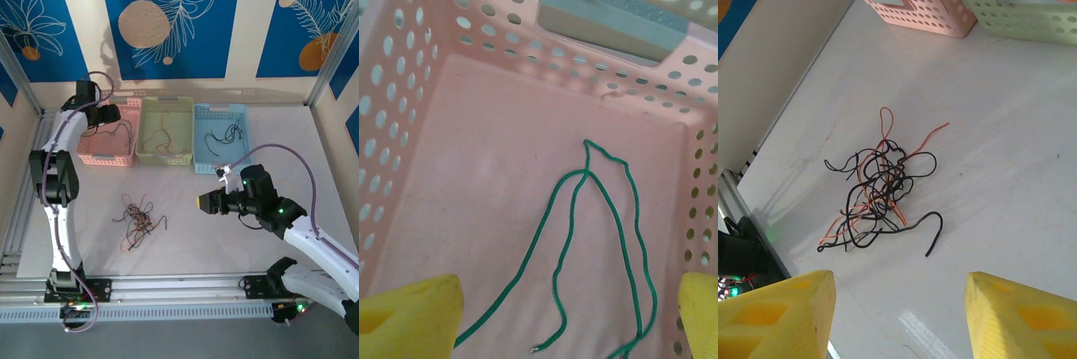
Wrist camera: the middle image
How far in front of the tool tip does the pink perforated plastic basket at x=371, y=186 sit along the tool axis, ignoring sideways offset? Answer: The pink perforated plastic basket at x=371, y=186 is 5.7 centimetres ahead.
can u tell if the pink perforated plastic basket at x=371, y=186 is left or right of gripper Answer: Going by the photo, left.
